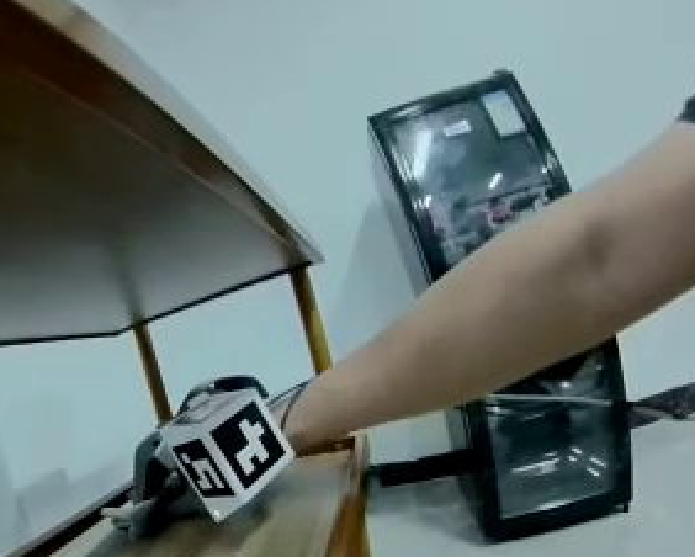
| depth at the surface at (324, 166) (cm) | 134 |
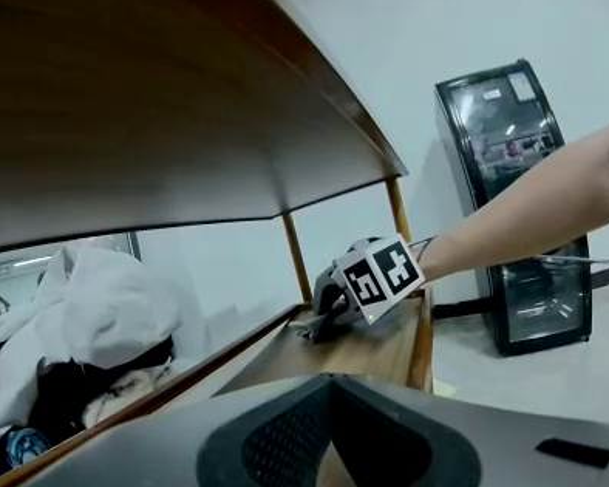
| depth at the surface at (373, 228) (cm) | 114 |
